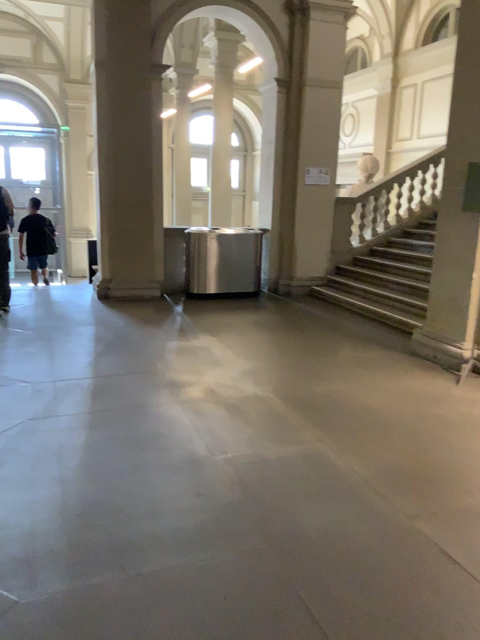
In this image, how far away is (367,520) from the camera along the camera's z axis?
8.32ft

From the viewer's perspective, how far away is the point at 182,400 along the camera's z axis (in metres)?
3.95

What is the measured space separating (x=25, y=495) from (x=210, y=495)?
0.92m

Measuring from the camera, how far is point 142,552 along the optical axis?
226cm

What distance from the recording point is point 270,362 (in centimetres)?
486

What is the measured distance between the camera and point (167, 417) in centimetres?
363

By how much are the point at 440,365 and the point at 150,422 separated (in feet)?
9.13

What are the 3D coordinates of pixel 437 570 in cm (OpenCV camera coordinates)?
(83, 107, 221)

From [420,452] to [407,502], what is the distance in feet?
1.99

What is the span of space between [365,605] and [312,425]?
1.61 meters

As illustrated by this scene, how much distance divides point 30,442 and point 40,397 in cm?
75

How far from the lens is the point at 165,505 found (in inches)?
103

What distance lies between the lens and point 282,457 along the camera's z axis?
3.12 m

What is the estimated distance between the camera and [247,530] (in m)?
2.43

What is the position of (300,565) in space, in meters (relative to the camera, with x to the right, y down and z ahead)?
(0.25, 1.05, 2.21)

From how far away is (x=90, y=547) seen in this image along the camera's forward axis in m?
2.28

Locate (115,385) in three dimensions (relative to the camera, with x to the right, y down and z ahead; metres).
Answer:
(-0.98, 0.57, 4.20)
